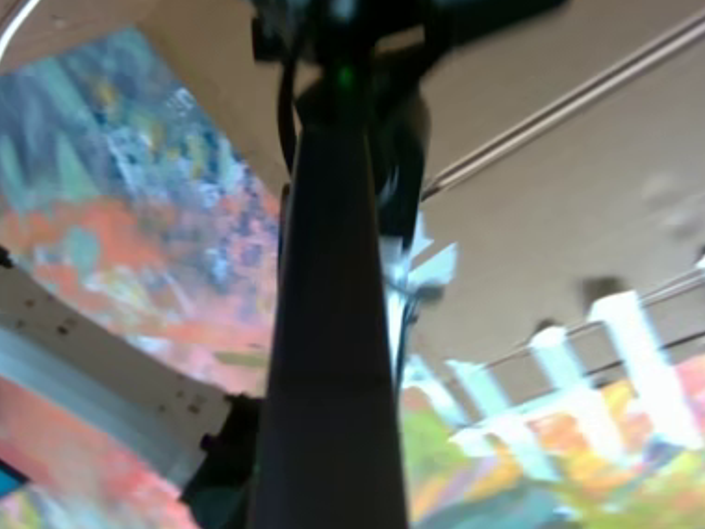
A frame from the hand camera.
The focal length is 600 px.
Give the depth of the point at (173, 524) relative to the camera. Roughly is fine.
About 60 inches.
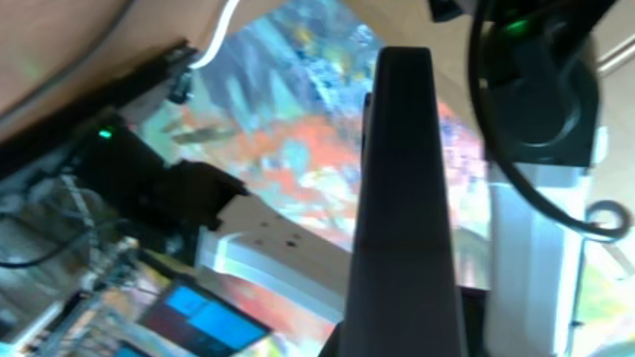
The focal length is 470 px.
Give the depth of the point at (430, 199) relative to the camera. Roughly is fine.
About 3 inches.
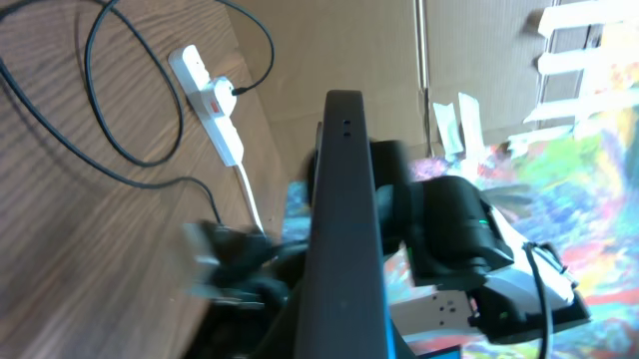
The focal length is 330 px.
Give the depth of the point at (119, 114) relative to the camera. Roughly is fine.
About 14 inches.
